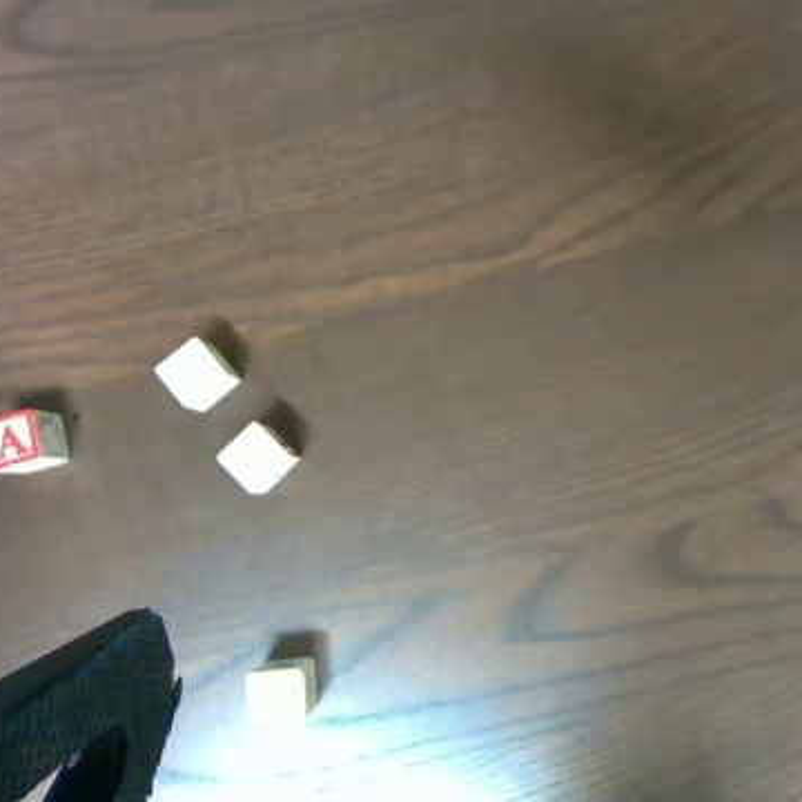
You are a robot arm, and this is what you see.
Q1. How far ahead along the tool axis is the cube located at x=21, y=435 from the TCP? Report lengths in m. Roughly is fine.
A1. Something like 0.29 meters.

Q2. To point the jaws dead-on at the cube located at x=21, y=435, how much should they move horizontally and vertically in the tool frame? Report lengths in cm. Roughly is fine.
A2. The gripper should go 28 centimeters to the left and 12 centimeters down.

